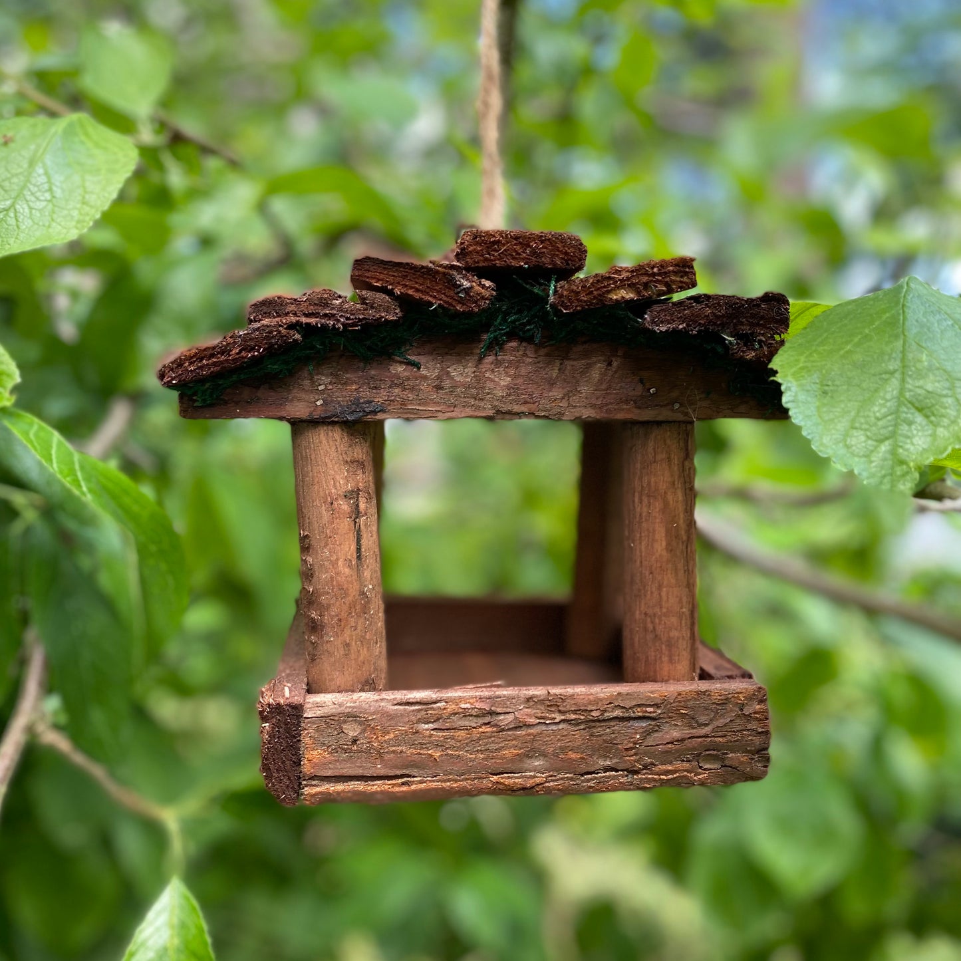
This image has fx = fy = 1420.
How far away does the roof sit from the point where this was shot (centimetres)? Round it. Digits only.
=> 42
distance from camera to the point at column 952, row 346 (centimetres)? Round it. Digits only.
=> 40
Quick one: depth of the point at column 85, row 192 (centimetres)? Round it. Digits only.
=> 44
